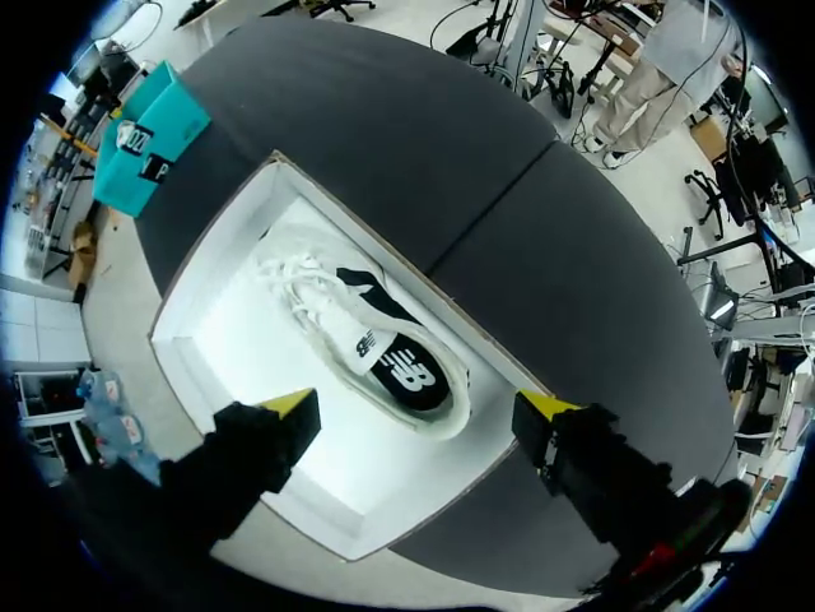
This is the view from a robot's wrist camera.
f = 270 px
Question: If you scatter-plot the objects' pixel coordinates on matplotlib's default y-up axes without inverting them, which of the shoe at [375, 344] or the white shoebox is plotted higher? Format: JSON
Answer: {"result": "the white shoebox"}

Question: Trimming the image from the top edge downward, which of the white shoebox or the shoe stays visible longer? Format: JSON
Answer: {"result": "the white shoebox"}

